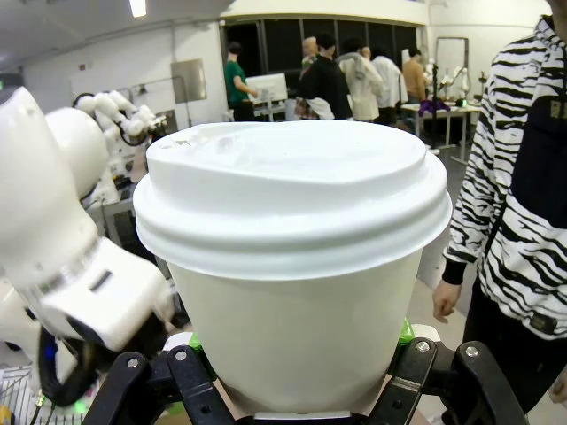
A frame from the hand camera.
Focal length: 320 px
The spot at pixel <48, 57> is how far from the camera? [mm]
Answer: 4238 millimetres
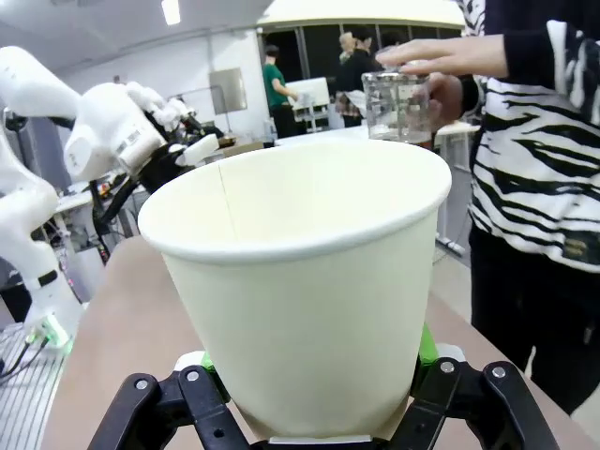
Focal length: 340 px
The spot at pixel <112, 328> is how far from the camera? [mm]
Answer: 520 millimetres
